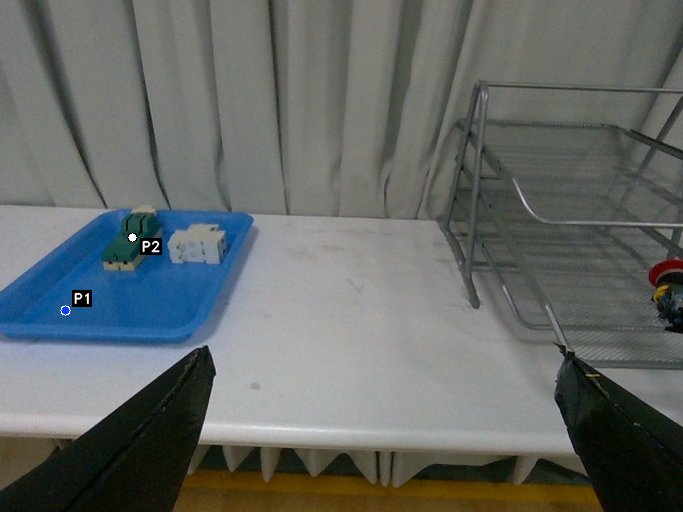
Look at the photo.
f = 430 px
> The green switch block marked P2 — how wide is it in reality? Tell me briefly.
54 millimetres wide.
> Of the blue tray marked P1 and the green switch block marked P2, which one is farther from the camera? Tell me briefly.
The green switch block.
